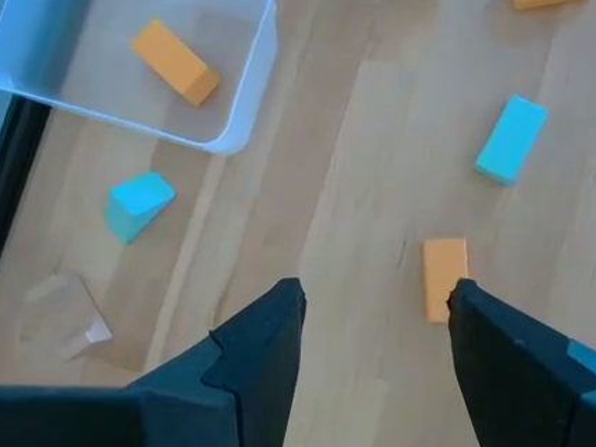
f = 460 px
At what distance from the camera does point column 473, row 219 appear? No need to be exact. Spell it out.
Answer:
thirty-four centimetres
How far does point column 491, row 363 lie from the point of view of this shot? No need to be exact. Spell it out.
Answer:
eight centimetres
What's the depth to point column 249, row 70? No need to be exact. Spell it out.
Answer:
thirty-two centimetres
